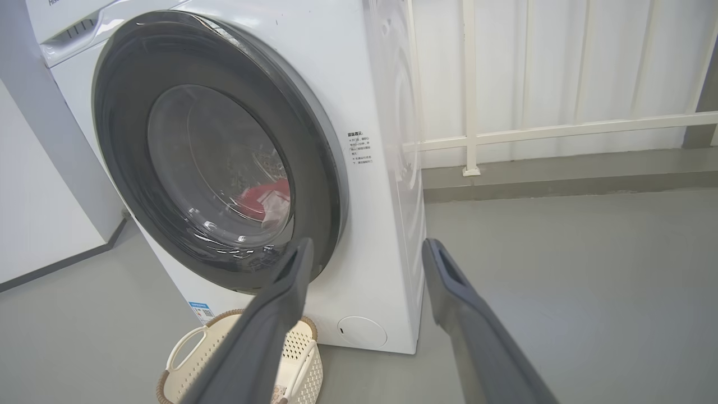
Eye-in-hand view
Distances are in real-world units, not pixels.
est. distance the spot at pixel x=120, y=106 to the spot at pixel x=69, y=251 - 1429 mm
estimated depth of the white railing at x=561, y=131 - 961 mm
the spot at pixel x=213, y=309 distance from viewpoint - 635 mm
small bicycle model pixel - No small bicycle model in view
